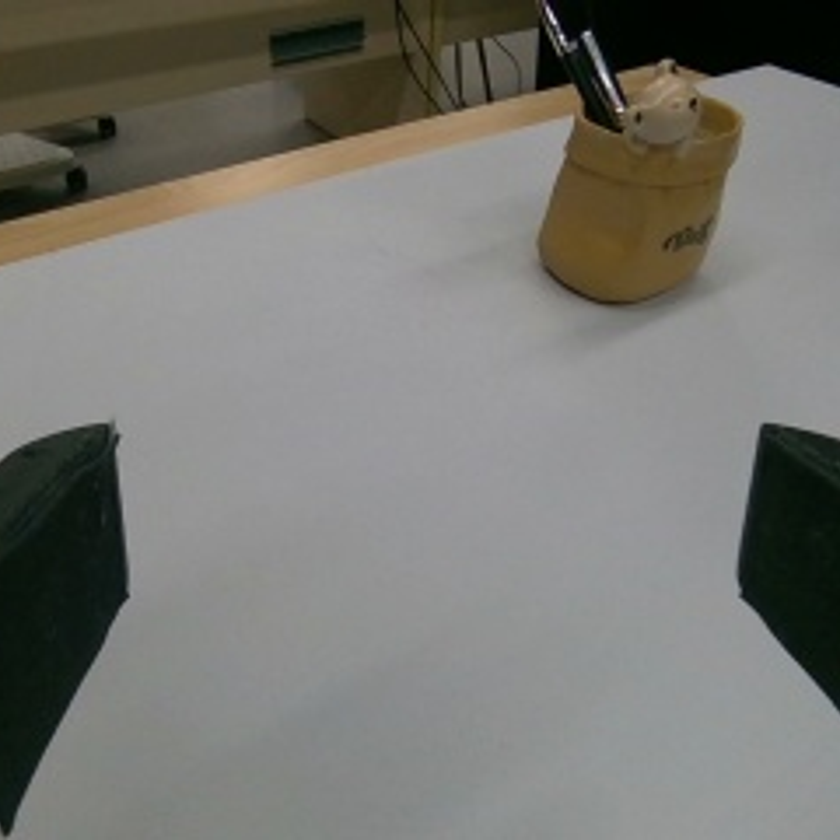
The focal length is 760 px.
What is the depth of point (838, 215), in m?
0.433
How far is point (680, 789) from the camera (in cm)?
19.4
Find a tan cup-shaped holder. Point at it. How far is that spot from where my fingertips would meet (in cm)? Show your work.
Where the fingertips would meet: at (419, 469), depth ≈ 11.4 cm
Tan cup-shaped holder: at (628, 225), depth ≈ 34.0 cm
Forward = object depth - fingertip depth = 34.0 - 11.4 = 22.6 cm
Right of the fingertips ≈ 11.3 cm
Down from the fingertips ≈ -9.4 cm
Total distance = √(forward² + right² + down²) = √(22.6² + 11.3² + (-9.4)²) = 27.0 cm
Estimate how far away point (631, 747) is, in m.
0.203
